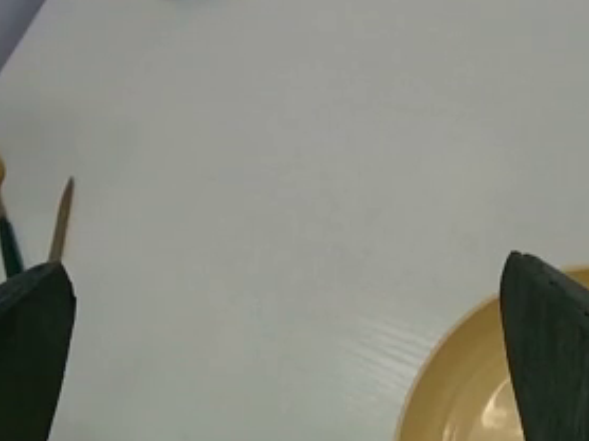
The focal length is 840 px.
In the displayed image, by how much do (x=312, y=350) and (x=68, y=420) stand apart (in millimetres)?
199

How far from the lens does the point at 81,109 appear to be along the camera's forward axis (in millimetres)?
762

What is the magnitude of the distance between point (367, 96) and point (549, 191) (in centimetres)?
15.9

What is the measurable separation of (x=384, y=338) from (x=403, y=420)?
65 mm

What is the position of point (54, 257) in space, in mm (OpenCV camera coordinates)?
(-193, 29, 682)

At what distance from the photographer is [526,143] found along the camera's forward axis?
1.615 ft

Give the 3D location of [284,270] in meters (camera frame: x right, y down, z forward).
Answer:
(-0.006, 0.032, 0.552)

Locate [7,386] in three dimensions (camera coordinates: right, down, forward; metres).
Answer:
(-0.039, 0.023, 0.117)

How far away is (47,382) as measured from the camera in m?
0.13

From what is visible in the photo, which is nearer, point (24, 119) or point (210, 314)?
point (210, 314)

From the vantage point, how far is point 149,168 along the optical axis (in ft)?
2.20

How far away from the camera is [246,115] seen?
635 millimetres

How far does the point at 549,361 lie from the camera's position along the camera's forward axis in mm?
118

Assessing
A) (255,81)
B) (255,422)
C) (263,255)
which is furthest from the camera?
(255,81)

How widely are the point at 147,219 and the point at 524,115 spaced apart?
29.8 cm

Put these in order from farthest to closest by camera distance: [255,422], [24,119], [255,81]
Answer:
1. [24,119]
2. [255,81]
3. [255,422]

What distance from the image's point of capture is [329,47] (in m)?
0.62

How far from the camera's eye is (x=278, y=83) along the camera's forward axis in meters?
0.63

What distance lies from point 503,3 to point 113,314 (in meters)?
0.35

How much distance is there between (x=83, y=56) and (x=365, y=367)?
0.46 meters

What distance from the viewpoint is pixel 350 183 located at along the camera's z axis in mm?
552

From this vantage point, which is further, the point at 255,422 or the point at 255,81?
the point at 255,81
